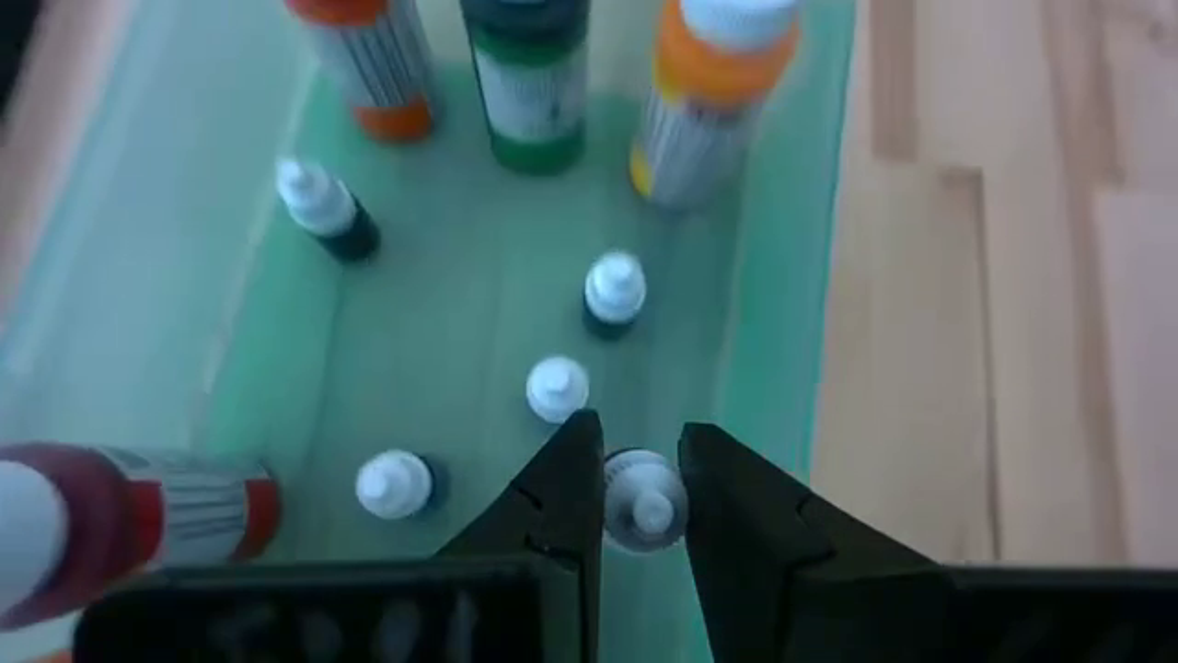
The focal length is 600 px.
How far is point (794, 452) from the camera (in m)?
0.200
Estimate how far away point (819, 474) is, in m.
0.198
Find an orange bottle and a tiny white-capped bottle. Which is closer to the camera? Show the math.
Orange bottle: pixel (726, 46), depth ≈ 13.5 cm
Tiny white-capped bottle: pixel (645, 485), depth ≈ 9.2 cm
Compare the depths: 9.2 < 13.5
Closer: tiny white-capped bottle
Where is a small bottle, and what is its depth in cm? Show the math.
Pixel: (324, 209)
Edge pixels: (306, 229), (344, 187)
Apparent size = √((344 − 306)² + (229 − 187)²) = 57 px
True size ≈ 1.7 cm
Distance = focal length × true size ÷ apparent size = 600 × 1.7 ÷ 57 = 17.9 cm
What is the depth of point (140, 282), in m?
0.201
